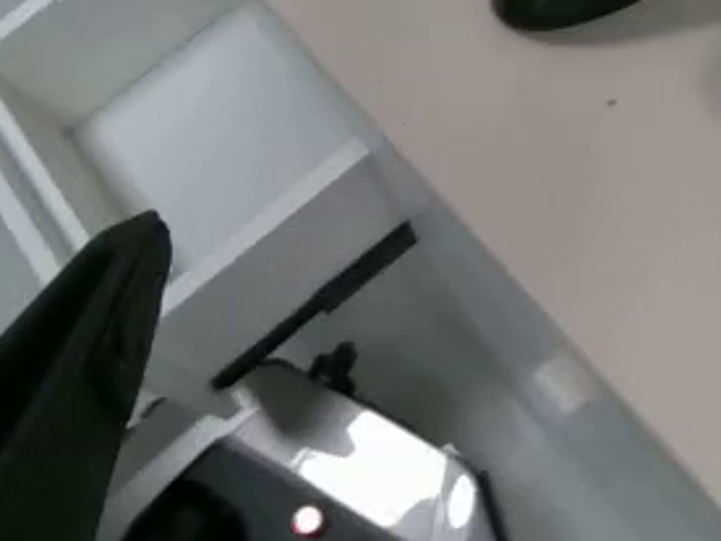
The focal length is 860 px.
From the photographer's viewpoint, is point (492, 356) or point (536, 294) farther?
point (492, 356)

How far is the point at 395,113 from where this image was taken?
0.967ft

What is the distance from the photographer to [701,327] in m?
0.244

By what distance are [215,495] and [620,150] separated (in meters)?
0.700

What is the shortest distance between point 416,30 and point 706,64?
0.101 m

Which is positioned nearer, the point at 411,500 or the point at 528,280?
the point at 528,280

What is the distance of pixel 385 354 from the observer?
3.463ft

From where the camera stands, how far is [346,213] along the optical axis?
2.099 ft

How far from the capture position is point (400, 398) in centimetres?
103.6

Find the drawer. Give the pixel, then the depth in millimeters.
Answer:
[173, 118], 816 millimeters

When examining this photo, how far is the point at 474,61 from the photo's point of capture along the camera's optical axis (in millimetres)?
292

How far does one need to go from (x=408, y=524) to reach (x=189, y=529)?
0.751 feet

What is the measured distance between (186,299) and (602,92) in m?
0.399

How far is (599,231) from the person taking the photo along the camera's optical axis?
0.261 m

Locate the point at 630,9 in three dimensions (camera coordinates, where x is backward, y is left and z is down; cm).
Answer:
(-28.2, -9.3, -8.9)

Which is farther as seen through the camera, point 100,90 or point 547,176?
point 100,90

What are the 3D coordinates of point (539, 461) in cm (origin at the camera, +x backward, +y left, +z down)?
(-96.1, -20.9, 22.0)

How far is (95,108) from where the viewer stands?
2.751 feet
